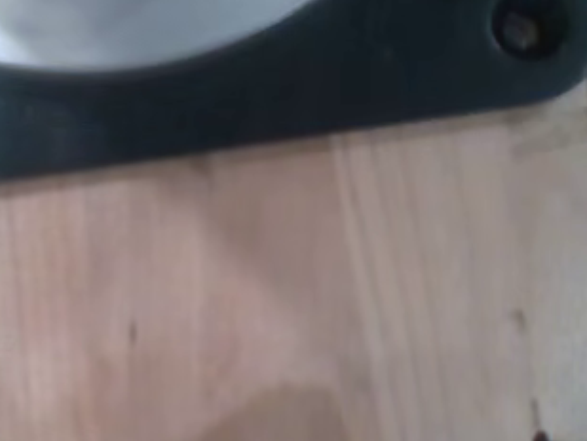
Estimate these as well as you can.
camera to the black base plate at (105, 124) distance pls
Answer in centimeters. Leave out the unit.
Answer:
16.1
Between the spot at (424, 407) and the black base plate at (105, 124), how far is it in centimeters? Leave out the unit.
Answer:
6.4
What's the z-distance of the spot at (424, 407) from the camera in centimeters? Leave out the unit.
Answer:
17.7
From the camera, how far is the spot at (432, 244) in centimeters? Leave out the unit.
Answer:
17.9
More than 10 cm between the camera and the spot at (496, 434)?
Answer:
yes
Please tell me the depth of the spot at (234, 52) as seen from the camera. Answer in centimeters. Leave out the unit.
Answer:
16.3
